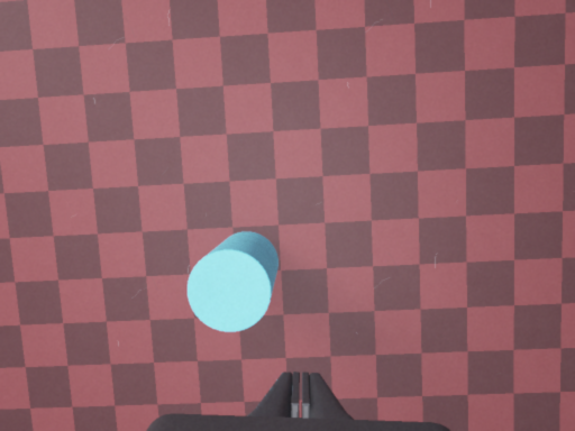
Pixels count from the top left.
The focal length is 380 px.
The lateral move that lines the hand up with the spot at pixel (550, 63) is 0.20 metres right.
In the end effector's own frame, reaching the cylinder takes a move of 0.04 metres left, 0.01 metres up and 0.11 metres forward.
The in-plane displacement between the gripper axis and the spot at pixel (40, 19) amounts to 0.22 metres left and 0.21 metres up.
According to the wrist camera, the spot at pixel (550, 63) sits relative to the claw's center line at 0.17 metres up.
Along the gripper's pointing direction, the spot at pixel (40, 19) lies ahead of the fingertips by 0.19 metres.
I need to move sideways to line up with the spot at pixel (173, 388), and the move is 0.12 metres left.
